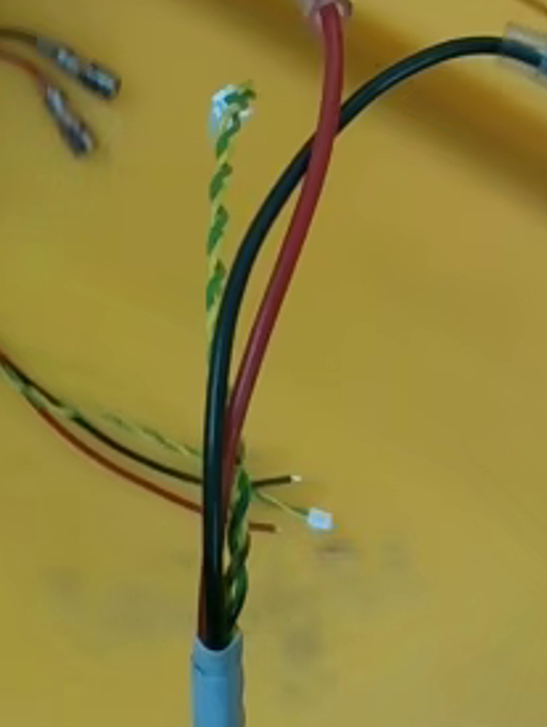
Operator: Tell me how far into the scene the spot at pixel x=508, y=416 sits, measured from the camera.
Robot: 0.262 m
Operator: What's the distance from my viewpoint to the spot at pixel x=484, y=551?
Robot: 0.272 m
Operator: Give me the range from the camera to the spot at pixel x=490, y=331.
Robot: 0.256 m
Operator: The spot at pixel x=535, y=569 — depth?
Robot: 0.273 m
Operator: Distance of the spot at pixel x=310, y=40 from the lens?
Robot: 0.239 m
